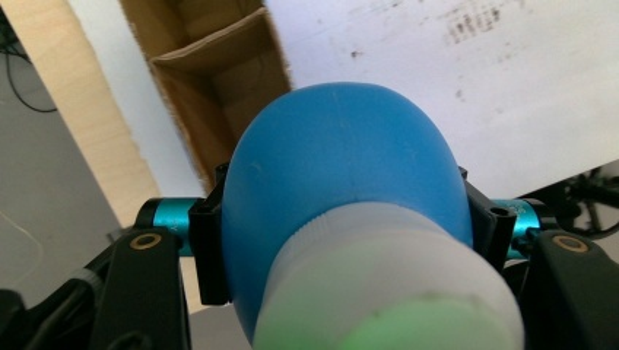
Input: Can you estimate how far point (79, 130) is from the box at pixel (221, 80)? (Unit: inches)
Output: The vector from the box at pixel (221, 80) to point (79, 130) has a length of 8.2in.
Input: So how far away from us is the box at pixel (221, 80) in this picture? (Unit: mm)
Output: Relative to the camera, the box at pixel (221, 80) sits at a depth of 396mm.
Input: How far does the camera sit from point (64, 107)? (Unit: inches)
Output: Measured from the camera, point (64, 107) is 16.5in away.
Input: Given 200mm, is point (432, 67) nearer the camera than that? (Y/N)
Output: N.
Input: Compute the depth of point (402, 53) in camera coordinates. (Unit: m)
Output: The camera sees point (402, 53) at a depth of 0.396m.
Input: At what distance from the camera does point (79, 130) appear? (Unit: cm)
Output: Looking through the camera, point (79, 130) is about 42.3cm away.
